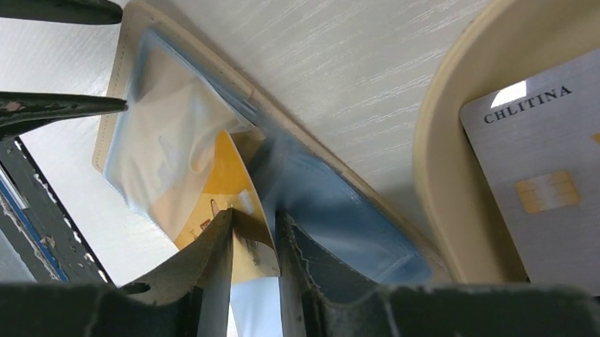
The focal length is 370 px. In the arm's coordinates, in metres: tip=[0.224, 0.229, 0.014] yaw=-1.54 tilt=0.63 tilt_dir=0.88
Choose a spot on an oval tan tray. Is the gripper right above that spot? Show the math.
Oval tan tray: pixel (557, 16)
Spot straight below the gripper: (254, 216)
Offset right in the image ≈ 0.076 m
Offset up in the image ≈ 0.078 m
Image right, in the arm's axes = (cos(yaw), sin(yaw)) = (cos(-1.54), sin(-1.54)) = (0.031, -1.000)
Image up, in the arm's axes = (-sin(yaw), cos(yaw)) = (1.000, 0.031)
Move = offset right * image right + offset up * image up = 0.076 * (0.031, -1.000) + 0.078 * (1.000, 0.031) = (0.080, -0.074) m
Target = tip + move = (0.224, 0.229) + (0.080, -0.074) = (0.304, 0.155) m
Distance to move = sqrt(0.080^2 + (-0.074)^2) = 0.109 m
Lined up (within 0.02 m)? 0.109 >= 0.02, so no
